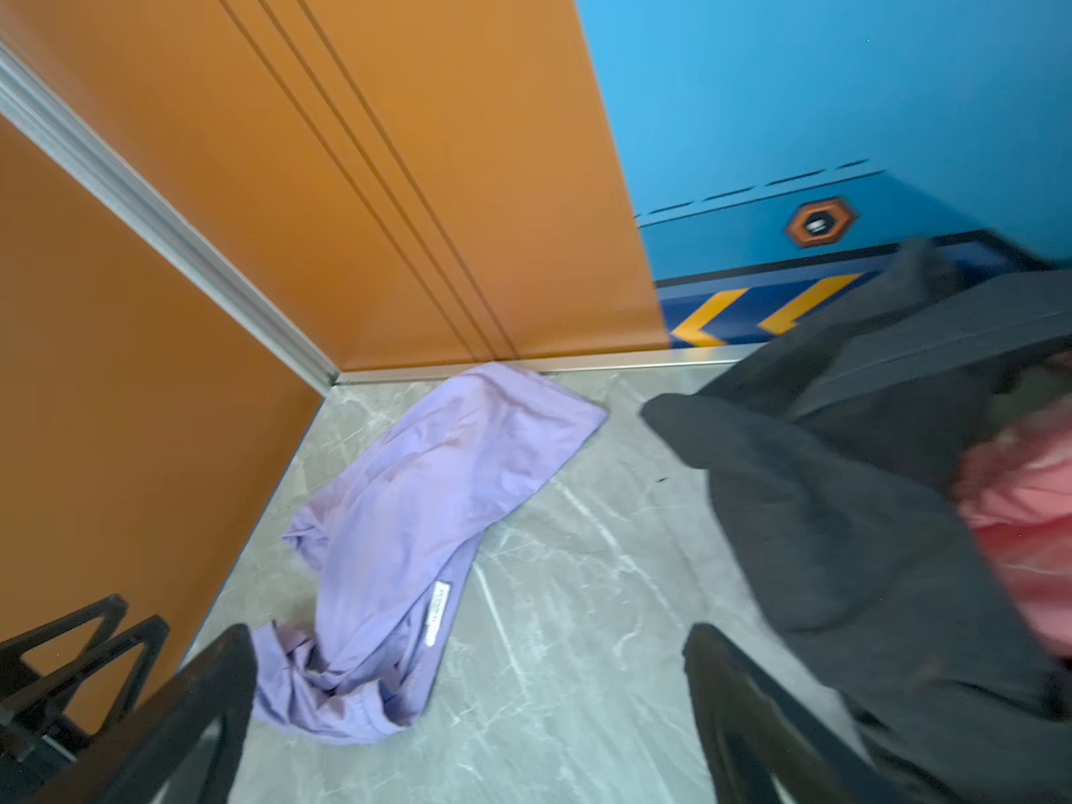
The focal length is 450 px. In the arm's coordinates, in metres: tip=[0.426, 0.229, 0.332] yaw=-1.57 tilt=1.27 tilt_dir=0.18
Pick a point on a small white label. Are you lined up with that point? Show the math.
Small white label: pixel (441, 587)
Spot straight below the gripper: (699, 778)
Offset right in the picture: about -0.200 m
Offset up in the picture: about 0.153 m
Picture right, in the arm's axes = (cos(yaw), sin(yaw)) = (cos(-1.57), sin(-1.57)) = (0.001, -1.000)
Picture up, in the arm's axes = (-sin(yaw), cos(yaw)) = (1.000, 0.001)
Move = offset right * picture right + offset up * picture up = -0.200 * (0.001, -1.000) + 0.153 * (1.000, 0.001) = (0.153, 0.200) m
Goal = tip + move = (0.426, 0.229) + (0.153, 0.200) = (0.579, 0.429) m
Distance to move = sqrt(0.153^2 + 0.200^2) = 0.252 m
Lined up (within 0.02 m)? 0.252 >= 0.02, so no
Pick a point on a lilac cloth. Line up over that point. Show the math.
Lilac cloth: pixel (388, 531)
Spot straight below the gripper: (699, 778)
Offset right in the picture: about -0.260 m
Offset up in the picture: about 0.216 m
Picture right, in the arm's axes = (cos(yaw), sin(yaw)) = (cos(-1.57), sin(-1.57)) = (0.001, -1.000)
Picture up, in the arm's axes = (-sin(yaw), cos(yaw)) = (1.000, 0.001)
Move = offset right * picture right + offset up * picture up = -0.260 * (0.001, -1.000) + 0.216 * (1.000, 0.001) = (0.216, 0.260) m
Goal = tip + move = (0.426, 0.229) + (0.216, 0.260) = (0.642, 0.489) m
Distance to move = sqrt(0.216^2 + 0.260^2) = 0.338 m
Lined up already (within 0.02 m)? 0.338 >= 0.02, so no
